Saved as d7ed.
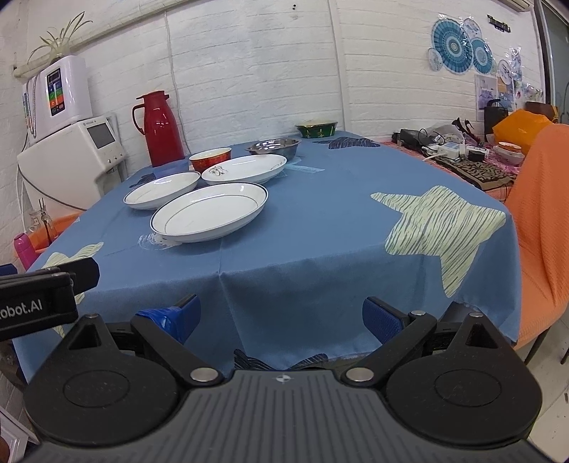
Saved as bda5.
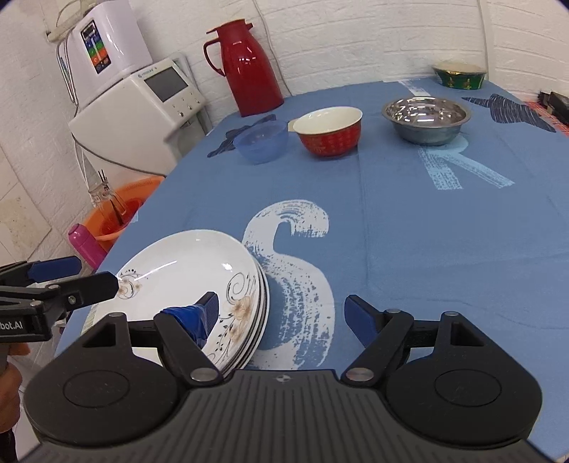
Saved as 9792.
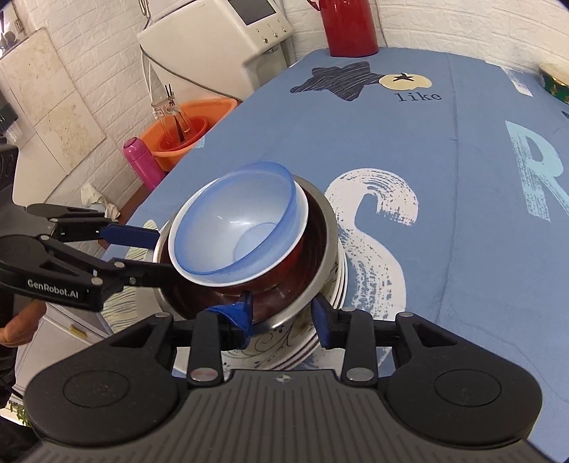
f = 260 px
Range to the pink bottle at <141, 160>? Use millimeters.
601
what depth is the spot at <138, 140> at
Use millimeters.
578
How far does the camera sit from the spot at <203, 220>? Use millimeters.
191
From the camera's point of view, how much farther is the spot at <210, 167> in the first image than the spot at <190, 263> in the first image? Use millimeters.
277
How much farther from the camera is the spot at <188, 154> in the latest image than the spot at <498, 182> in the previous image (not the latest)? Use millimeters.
193
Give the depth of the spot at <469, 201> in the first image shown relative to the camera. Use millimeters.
351
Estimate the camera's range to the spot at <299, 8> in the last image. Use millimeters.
600
